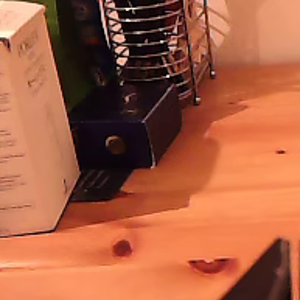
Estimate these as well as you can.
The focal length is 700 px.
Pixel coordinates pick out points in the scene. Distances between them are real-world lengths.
the point at (247, 263) to the point at (70, 277) dist: 11.7 centimetres
the point at (247, 263) observed depth: 45.0 centimetres
the point at (277, 97) distance from viewpoint: 69.8 centimetres
the point at (160, 56)/the point at (165, 174) closer to camera: The point at (165, 174)
